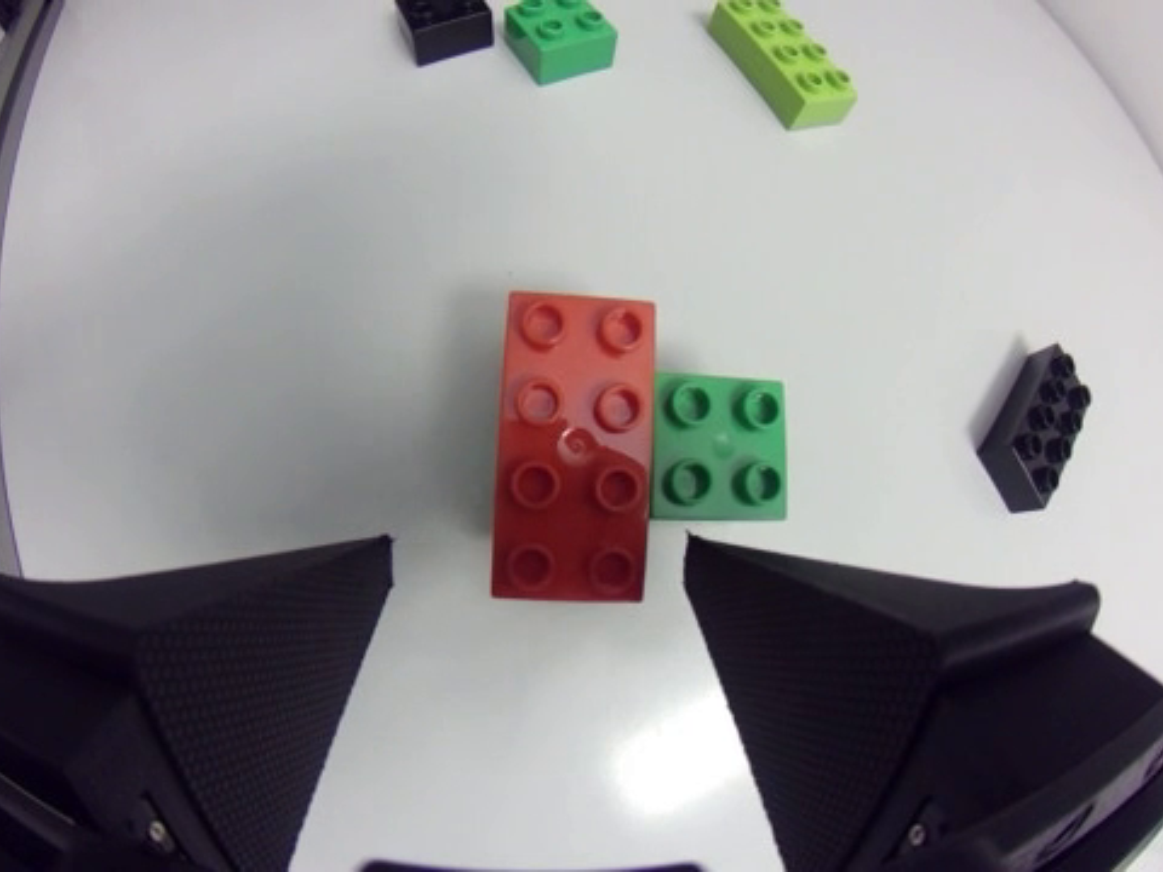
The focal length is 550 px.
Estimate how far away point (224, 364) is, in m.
0.15
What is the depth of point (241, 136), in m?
0.17
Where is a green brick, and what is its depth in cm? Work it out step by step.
Pixel: (725, 446)
Edges: (718, 376), (718, 519)
Apparent size = 519 - 376 = 143 px
Physical size ≈ 3.1 cm
Depth = focal length × physical size / apparent size = 550 × 3.1 / 143 = 11.9 cm
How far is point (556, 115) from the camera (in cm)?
17.6
